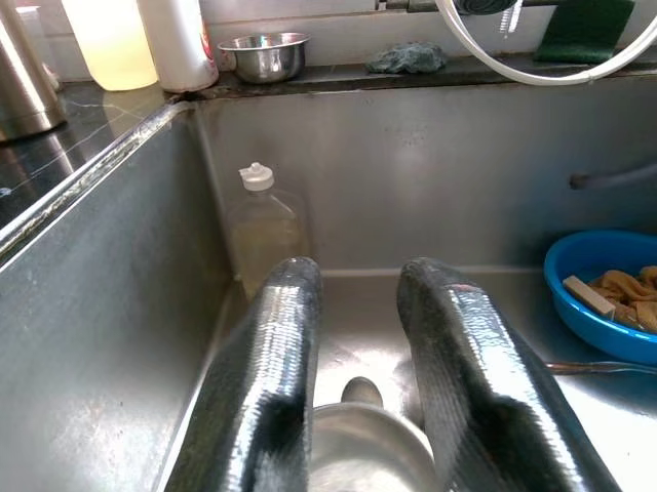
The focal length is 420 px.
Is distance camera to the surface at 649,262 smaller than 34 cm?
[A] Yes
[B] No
B

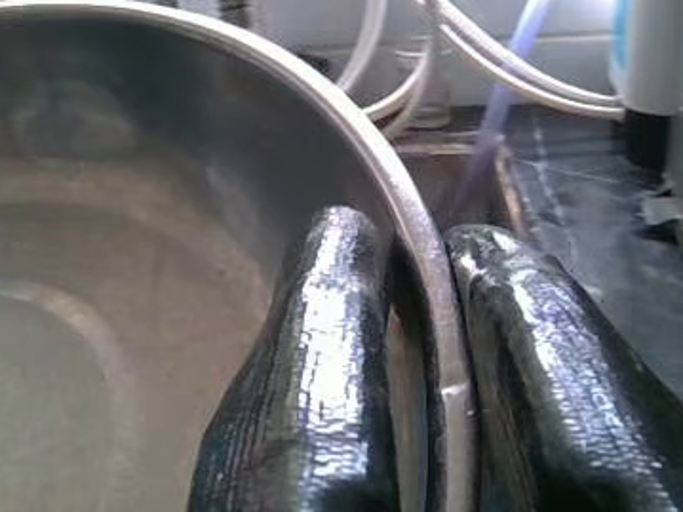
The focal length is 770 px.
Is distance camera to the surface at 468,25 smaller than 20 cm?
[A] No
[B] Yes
A

